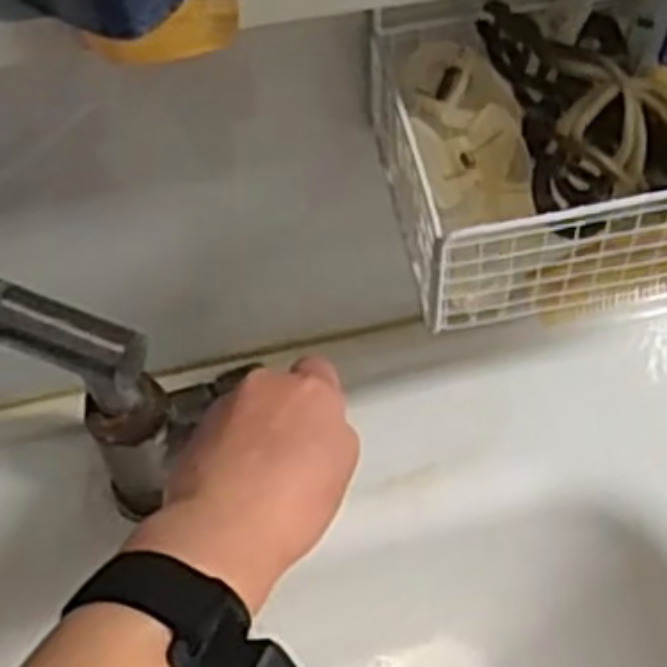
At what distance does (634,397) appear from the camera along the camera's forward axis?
0.637m

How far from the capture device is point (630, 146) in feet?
1.369

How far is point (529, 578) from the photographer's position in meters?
0.658

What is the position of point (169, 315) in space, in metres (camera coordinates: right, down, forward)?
(-0.090, -0.009, 0.636)

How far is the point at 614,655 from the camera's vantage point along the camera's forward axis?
613 mm

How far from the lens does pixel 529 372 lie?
0.645 m

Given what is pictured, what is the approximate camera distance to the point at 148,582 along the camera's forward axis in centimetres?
37.7

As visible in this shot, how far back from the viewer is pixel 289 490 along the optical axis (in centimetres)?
43.3

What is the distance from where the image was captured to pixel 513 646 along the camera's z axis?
657 millimetres

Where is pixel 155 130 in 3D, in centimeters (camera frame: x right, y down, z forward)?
(-9.4, -10.8, 61.9)

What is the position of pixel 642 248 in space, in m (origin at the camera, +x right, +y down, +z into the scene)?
(0.124, -0.034, 0.440)

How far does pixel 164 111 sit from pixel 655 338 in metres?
0.307

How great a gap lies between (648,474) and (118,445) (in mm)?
289

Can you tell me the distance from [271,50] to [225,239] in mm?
105

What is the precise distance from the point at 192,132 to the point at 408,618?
0.317 m

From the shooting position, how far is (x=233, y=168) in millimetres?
628

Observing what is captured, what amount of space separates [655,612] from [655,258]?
0.795 ft
